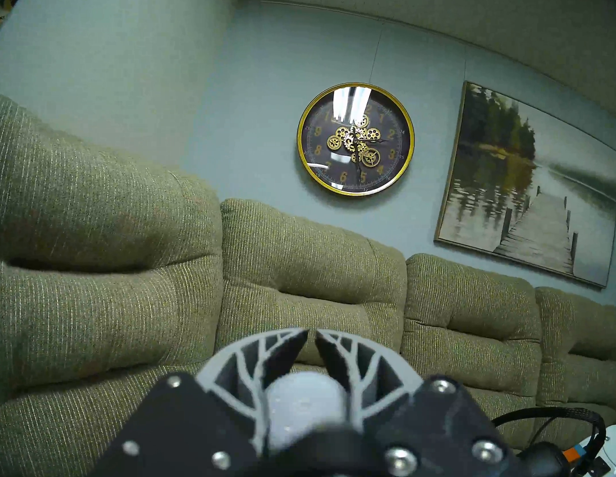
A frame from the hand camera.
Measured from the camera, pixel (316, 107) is one hundred forty-five centimetres away.
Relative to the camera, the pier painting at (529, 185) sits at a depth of one hundred thirty-nine centimetres.
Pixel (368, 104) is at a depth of one hundred forty-four centimetres.
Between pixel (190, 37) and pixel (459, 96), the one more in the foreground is pixel (190, 37).
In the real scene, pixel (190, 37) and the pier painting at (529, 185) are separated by one hundred ninety-three centimetres, point to point.
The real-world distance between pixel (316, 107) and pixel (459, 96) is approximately eighty centimetres.
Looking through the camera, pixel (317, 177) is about one hundred forty-three centimetres away.
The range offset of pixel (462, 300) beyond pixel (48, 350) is sixty-four centimetres.
